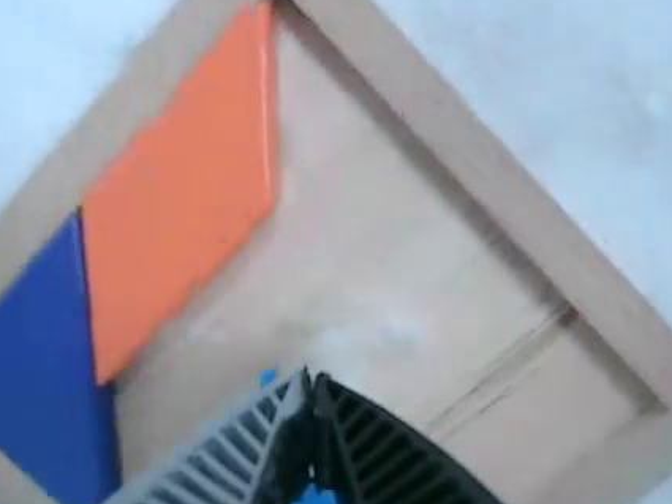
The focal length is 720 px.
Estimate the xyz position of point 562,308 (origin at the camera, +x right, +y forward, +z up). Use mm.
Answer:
(41, 129, -10)

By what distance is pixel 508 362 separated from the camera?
13.2cm

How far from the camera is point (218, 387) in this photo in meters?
0.14

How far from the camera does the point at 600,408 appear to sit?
0.13 m

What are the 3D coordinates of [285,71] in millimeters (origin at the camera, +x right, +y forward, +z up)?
(-8, 121, 30)

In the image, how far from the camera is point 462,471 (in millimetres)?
101

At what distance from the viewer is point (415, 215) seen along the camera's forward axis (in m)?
0.13

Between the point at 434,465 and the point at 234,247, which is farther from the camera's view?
the point at 234,247

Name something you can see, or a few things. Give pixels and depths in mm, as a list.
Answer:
- orange parallelogram (181,191): 122 mm
- square wooden tray (478,191): 123 mm
- blue triangle (27,365): 130 mm

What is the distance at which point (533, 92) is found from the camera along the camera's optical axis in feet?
0.39

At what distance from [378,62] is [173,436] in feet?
0.26

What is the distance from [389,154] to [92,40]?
53 mm

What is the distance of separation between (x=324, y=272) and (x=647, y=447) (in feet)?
0.22

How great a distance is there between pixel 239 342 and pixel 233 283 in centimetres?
1.1

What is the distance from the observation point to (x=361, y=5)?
0.12m

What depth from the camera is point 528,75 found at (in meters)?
0.12

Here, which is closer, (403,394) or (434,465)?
(434,465)
